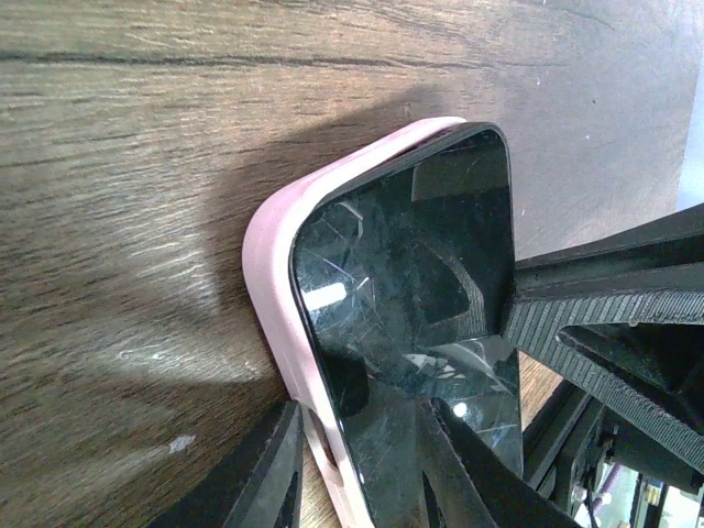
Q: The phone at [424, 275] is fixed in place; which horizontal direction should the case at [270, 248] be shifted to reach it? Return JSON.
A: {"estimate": "right"}
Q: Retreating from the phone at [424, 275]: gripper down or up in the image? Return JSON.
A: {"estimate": "down"}
